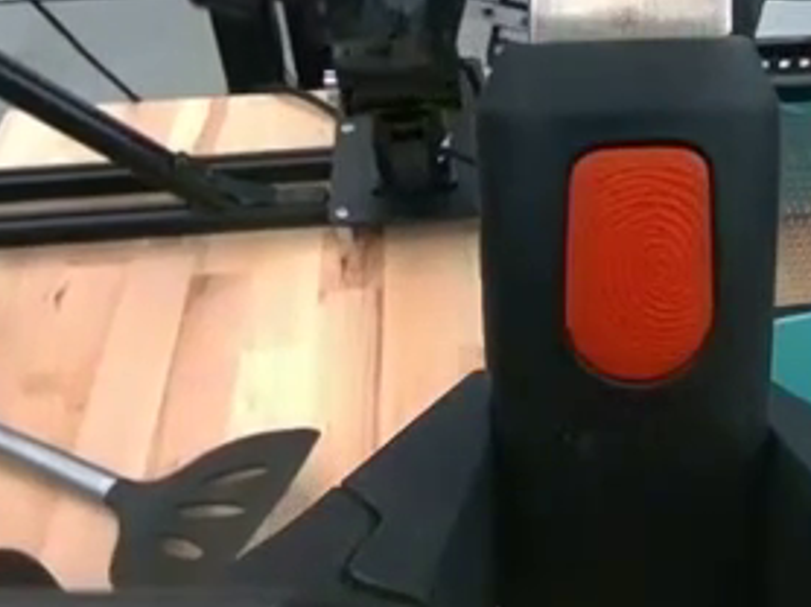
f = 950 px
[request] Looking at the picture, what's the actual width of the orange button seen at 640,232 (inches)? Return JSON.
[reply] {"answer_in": 0.5}
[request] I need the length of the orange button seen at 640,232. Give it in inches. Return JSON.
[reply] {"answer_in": 0.8}
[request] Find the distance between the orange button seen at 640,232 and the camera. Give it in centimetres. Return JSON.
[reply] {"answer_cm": 7.9}
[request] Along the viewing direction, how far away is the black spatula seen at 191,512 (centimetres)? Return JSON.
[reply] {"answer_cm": 51.8}
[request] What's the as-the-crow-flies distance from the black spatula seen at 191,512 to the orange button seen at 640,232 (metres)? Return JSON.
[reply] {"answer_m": 0.504}
